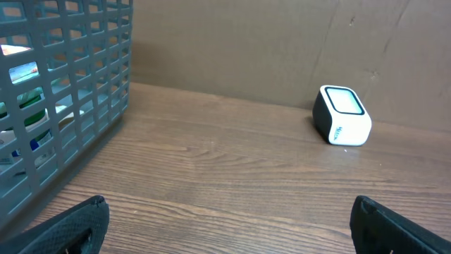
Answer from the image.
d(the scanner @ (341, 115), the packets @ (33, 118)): 19.1 inches.
